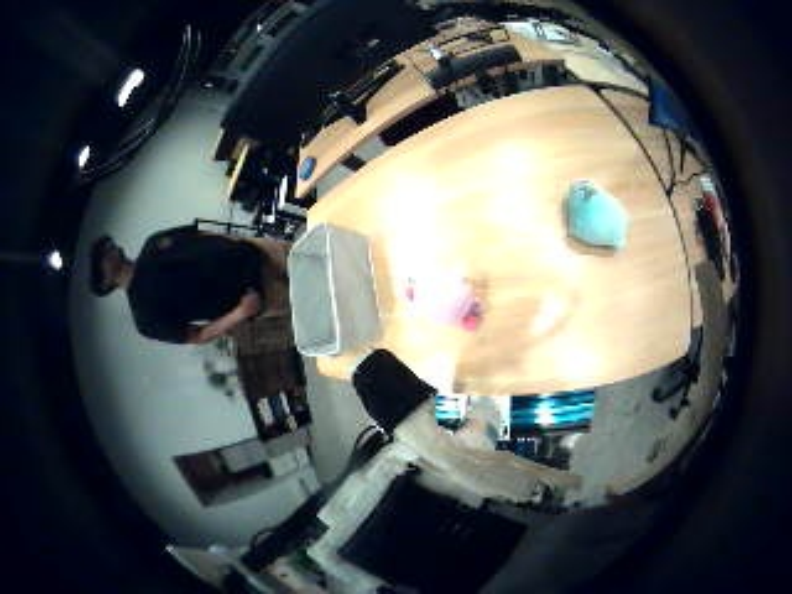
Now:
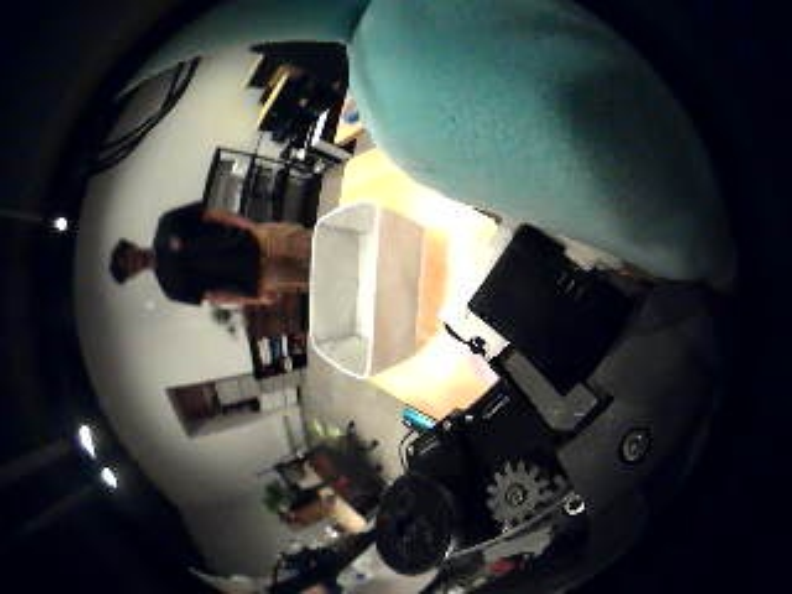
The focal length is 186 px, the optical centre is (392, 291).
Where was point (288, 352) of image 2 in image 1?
[290, 410]
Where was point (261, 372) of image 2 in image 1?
[265, 434]
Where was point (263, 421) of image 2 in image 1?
[278, 486]
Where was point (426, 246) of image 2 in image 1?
[372, 248]
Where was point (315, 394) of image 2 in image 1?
[326, 447]
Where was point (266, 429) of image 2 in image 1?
[282, 493]
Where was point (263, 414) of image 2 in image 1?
[277, 479]
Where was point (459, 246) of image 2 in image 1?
[392, 239]
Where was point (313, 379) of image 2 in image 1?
[320, 432]
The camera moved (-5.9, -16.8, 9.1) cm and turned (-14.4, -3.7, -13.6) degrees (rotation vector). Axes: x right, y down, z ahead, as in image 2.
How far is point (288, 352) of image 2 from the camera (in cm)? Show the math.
Match in image 1: (290, 410)
Lens distortion: too large to triangulate
Depth by eye ≈ 235.3 cm
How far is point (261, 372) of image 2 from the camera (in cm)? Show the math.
Match in image 1: (265, 434)
Lens distortion: too large to triangulate
Depth by eye ≈ 204.6 cm
